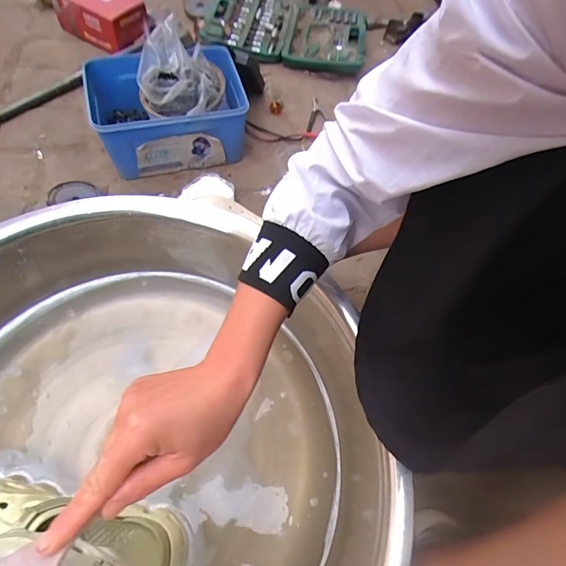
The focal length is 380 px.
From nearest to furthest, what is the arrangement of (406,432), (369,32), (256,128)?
(406,432) < (256,128) < (369,32)

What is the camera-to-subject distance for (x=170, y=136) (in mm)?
640

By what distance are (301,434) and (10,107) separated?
30.09 inches

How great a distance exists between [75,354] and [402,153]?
1.574ft

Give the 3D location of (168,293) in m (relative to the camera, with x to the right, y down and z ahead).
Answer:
(-0.172, 0.015, 0.576)

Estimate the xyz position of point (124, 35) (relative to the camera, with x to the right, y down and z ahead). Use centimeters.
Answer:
(-32.4, -50.5, 78.3)

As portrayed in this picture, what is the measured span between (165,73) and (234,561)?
716 mm

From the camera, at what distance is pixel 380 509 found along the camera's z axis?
0.389 meters

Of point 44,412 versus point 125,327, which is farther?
point 125,327

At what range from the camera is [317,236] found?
1.061 feet

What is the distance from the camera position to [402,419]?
15.38 inches

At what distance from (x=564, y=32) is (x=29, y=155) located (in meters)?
0.773

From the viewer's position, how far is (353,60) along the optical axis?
3.205ft

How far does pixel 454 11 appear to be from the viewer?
0.212 metres

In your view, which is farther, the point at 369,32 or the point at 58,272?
the point at 369,32

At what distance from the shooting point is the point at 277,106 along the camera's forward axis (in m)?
0.853

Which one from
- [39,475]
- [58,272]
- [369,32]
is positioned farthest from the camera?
[369,32]

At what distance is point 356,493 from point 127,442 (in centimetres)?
29.9

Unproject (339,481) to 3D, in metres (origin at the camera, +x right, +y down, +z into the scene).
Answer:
(0.071, 0.249, 0.480)

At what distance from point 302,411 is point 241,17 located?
39.34 inches

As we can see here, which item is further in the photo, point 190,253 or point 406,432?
point 190,253

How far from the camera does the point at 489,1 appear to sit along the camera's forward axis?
0.203m

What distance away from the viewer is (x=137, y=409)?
0.874 ft
